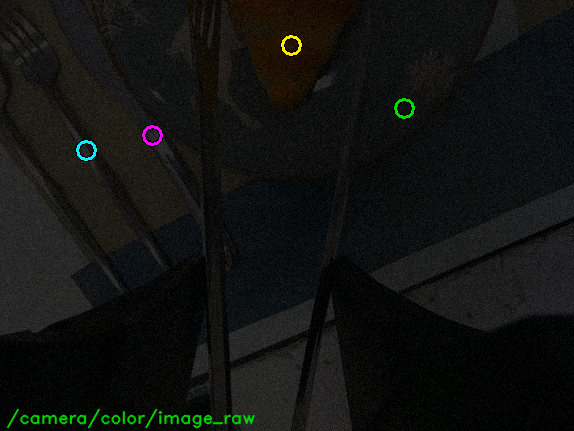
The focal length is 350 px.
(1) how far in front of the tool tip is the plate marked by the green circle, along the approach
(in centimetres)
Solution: 9.5
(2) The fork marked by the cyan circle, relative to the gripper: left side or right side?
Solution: left
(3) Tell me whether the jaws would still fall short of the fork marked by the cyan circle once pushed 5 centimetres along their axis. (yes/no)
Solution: Yes.
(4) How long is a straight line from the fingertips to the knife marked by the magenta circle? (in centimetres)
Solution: 13.3
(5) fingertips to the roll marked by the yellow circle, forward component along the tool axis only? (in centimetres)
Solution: 9.2
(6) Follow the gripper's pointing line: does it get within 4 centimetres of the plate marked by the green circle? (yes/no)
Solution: No.
